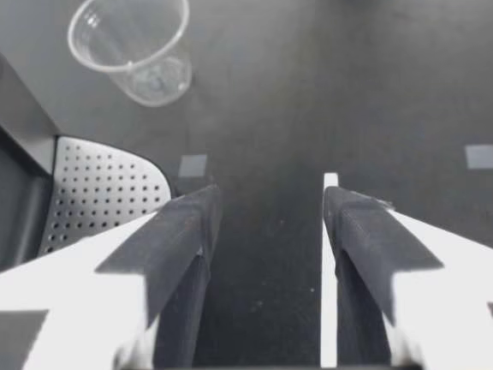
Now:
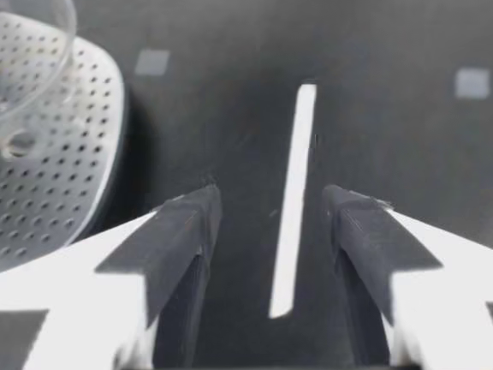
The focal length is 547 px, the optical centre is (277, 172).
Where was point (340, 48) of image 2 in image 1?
[356, 136]
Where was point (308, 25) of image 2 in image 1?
[326, 118]
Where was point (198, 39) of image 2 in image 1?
[230, 141]
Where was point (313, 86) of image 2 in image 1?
[336, 173]
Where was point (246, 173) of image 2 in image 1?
[282, 257]
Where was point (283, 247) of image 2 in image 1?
[322, 323]
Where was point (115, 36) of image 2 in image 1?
[159, 145]
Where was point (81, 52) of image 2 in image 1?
[132, 165]
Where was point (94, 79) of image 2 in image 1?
[145, 187]
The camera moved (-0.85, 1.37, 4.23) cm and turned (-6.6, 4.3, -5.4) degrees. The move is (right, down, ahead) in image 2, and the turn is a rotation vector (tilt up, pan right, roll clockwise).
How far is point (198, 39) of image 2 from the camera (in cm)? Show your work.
Match in image 1: (230, 141)
Lens distortion: small
Without the rotation = (230, 141) rotated by (6.6, -4.3, 5.4) degrees = (194, 70)
Parallax in y = 70 - 39 = 31 px
Pixels from centre = 70 - 172 = -102 px
Depth = (focal length * move down - pixels from centre * move ahead) / parallax = (547 * 1.37 - (-102) * 4.23) / 31 = (749.39 - (-431.46)) / 31 = 1180.85 / 31 = 38.1 cm
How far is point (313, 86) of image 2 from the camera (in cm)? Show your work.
Match in image 1: (336, 173)
Lens distortion: small
Without the rotation = (336, 173) rotated by (6.6, -4.3, 5.4) degrees = (298, 114)
Parallax in y = 114 - 86 = 28 px
Pixels from centre = 114 - 172 = -58 px
Depth = (focal length * move down - pixels from centre * move ahead) / parallax = (547 * 1.37 - (-58) * 4.23) / 28 = (749.39 - (-245.34)) / 28 = 994.73 / 28 = 35.5 cm
